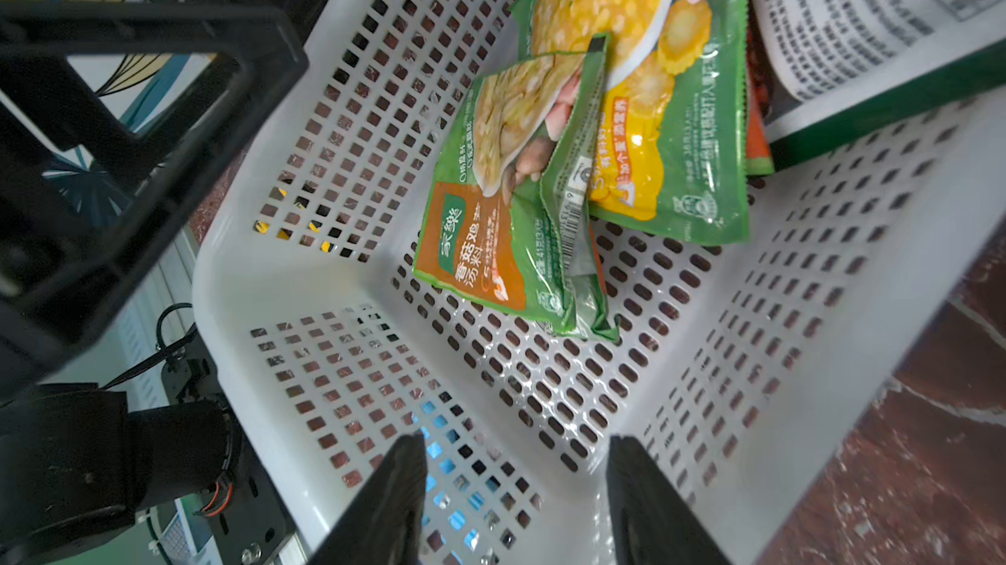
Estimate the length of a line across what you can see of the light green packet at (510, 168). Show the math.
Physical size ≈ 12.5 cm
Opposite edges: (507, 69), (516, 314)
Size in pixels = sqrt((516 - 507)^2 + (314 - 69)^2) = 245 px
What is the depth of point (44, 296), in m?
0.077
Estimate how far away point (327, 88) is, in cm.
23.0
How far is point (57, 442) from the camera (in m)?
0.229
